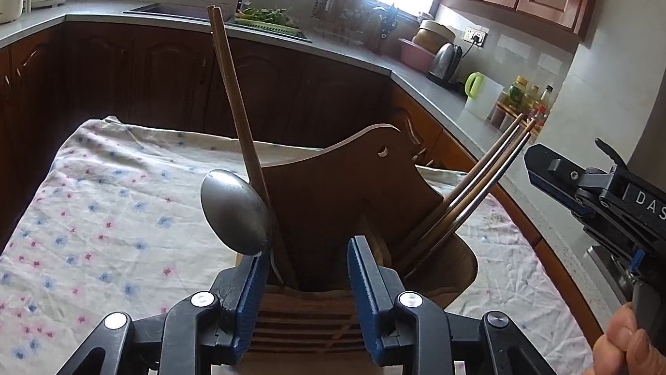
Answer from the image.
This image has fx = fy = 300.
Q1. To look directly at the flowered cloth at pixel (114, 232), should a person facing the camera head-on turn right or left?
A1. right

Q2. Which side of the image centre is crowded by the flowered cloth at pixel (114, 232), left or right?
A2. left

